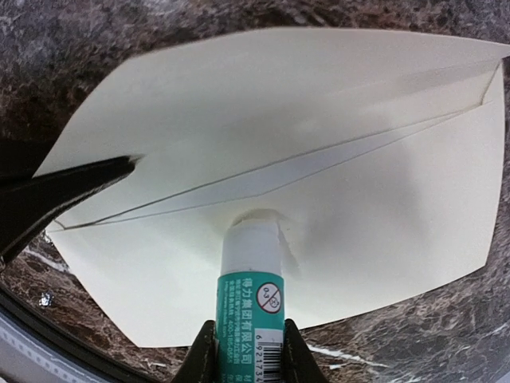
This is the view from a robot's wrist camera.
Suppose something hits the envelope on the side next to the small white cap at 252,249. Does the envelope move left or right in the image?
right

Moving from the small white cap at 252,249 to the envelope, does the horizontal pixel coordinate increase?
yes

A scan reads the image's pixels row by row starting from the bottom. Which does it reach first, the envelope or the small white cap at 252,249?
the small white cap

